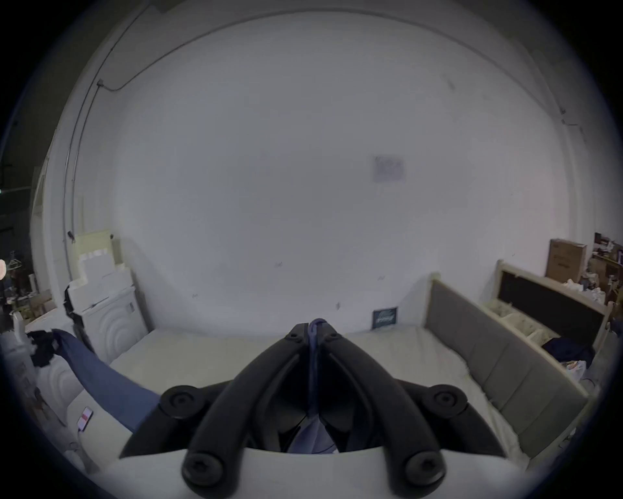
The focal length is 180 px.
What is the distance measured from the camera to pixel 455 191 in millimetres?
945

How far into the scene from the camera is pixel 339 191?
3.239 ft

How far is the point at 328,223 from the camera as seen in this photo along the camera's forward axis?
1017 mm

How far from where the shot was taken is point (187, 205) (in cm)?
103.7

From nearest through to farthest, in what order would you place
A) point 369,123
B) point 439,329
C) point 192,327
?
point 439,329
point 369,123
point 192,327

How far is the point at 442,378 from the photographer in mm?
538

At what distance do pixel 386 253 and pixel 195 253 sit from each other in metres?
1.225

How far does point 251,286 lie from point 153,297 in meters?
1.000

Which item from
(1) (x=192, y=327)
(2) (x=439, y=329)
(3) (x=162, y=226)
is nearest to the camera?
(2) (x=439, y=329)

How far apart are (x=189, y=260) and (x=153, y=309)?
2.371 feet

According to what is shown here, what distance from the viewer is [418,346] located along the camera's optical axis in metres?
0.810

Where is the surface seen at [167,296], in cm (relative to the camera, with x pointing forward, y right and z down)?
(114.9, -115.2, 37.1)

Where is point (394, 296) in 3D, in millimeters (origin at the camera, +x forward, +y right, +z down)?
(1066, 521, 297)

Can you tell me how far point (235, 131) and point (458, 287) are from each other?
6.073ft

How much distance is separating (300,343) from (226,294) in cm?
118.8

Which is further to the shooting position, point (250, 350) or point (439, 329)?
point (250, 350)

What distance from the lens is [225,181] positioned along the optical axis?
1006 mm

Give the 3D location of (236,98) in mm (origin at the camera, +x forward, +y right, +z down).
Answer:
(906, -506, -1019)

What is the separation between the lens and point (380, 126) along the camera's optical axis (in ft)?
2.966

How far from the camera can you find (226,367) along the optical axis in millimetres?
800

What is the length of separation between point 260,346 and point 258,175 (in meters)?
1.035

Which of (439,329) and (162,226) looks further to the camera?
(162,226)
